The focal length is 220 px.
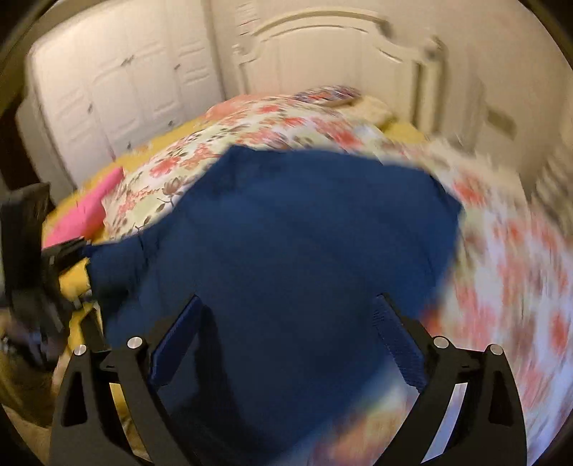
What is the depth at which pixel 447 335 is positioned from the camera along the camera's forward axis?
0.163 meters

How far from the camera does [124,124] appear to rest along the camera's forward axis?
137.0 centimetres

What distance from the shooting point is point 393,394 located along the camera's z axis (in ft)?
0.446

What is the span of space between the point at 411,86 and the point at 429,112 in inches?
6.25

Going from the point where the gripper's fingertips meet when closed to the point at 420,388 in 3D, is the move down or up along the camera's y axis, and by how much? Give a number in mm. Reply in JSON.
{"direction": "down", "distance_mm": 18}

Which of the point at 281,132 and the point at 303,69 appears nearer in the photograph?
the point at 281,132

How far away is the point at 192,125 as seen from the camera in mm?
1396

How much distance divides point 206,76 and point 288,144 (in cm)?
206.5

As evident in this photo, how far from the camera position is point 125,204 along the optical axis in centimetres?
36.0

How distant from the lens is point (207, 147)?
0.414 metres

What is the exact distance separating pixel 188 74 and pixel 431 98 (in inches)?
80.24

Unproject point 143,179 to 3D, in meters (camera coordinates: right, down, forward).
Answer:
(-0.316, -0.123, 0.390)

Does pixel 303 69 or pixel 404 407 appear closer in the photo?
pixel 404 407

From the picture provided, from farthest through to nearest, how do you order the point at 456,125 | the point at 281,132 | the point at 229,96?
the point at 229,96 > the point at 456,125 > the point at 281,132

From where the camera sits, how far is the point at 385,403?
132mm

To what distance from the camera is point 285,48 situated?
1.097 metres

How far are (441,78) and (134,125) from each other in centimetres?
228.5

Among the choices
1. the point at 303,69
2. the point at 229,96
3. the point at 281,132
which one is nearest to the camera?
the point at 281,132

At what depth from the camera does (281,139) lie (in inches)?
16.67

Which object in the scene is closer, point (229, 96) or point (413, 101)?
point (413, 101)

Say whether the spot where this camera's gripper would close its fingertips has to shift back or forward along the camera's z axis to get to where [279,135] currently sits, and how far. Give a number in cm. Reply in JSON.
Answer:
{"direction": "forward", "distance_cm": 30.0}

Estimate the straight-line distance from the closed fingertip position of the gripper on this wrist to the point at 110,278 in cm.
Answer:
14.3

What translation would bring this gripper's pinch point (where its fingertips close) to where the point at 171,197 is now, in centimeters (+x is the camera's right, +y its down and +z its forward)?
(-19.5, -9.9, 19.5)

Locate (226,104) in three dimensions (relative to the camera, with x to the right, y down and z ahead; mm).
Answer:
(-457, -965, 1370)

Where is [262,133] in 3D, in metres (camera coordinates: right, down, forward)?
(-0.055, -0.217, 0.429)

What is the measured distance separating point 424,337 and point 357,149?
45.0 cm

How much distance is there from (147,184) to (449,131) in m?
1.257
